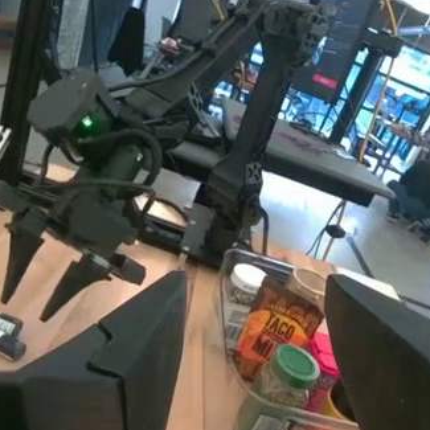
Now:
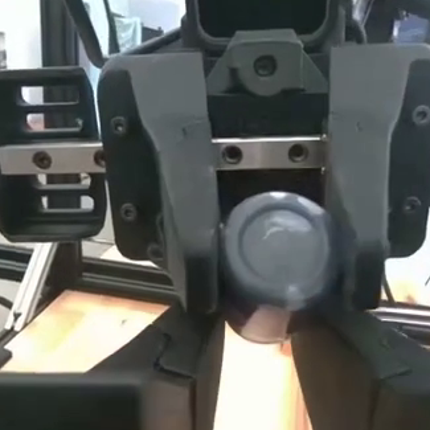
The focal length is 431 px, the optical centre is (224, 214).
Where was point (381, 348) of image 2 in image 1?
on the gripper
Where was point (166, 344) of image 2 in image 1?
on the gripper
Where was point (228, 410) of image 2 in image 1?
hidden
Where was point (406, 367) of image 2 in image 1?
on the gripper
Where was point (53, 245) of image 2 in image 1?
out of view
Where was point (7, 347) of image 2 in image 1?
out of view
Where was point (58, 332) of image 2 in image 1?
out of view
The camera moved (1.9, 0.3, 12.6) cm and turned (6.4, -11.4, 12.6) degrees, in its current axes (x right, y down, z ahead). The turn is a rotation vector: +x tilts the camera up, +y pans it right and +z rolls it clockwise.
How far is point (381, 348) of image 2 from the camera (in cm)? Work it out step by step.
Match in image 1: it moves with the camera, so can't triangulate
Estimated depth: about 6.7 cm
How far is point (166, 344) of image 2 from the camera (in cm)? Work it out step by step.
Match in image 1: it moves with the camera, so can't triangulate
Estimated depth: about 6.7 cm
